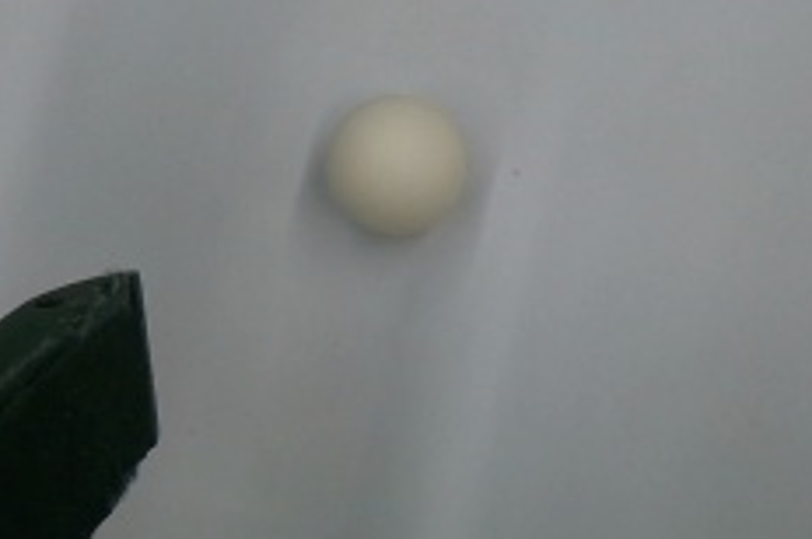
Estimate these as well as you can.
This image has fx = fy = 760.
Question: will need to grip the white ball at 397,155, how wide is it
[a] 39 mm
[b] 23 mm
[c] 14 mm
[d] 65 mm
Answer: a

